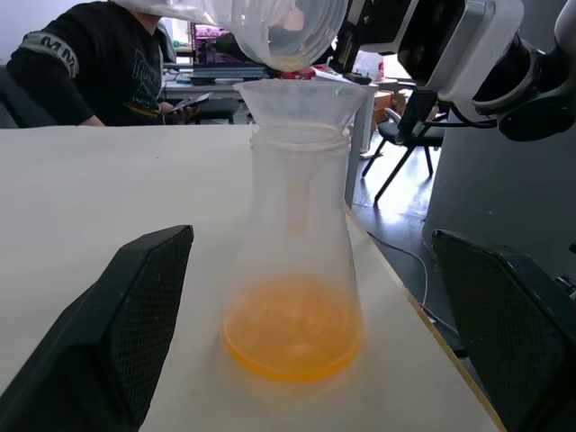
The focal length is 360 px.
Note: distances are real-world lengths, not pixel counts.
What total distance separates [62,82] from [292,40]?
925 millimetres

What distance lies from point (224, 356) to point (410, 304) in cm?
13.0

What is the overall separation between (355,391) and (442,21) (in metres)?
0.191

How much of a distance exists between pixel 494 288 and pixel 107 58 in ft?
3.799

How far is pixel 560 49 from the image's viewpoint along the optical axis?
0.275m

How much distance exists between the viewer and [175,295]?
0.280 feet

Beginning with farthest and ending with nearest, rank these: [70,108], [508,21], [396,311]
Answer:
[70,108]
[396,311]
[508,21]

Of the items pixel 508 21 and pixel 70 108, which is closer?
pixel 508 21

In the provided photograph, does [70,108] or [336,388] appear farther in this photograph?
[70,108]

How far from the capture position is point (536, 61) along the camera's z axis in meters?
0.263

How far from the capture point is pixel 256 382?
0.180 metres

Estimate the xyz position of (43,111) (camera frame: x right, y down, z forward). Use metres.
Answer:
(-0.609, -0.270, 0.871)

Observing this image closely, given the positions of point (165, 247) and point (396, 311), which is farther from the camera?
point (396, 311)

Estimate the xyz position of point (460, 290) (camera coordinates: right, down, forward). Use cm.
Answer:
(4.3, 1.8, 8.8)

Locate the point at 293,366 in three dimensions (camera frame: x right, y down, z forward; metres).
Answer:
(0.003, 0.077, 0.184)

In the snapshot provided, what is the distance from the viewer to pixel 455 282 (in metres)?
0.090

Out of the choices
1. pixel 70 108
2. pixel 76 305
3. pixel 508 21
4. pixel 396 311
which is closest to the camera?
pixel 76 305

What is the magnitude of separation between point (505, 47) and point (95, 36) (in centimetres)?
106.3

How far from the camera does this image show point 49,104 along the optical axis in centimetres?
85.1

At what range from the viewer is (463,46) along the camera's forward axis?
0.167 metres

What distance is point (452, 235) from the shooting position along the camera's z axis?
95mm

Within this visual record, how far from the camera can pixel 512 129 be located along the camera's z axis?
0.948 ft

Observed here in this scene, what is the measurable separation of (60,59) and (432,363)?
104.9 cm
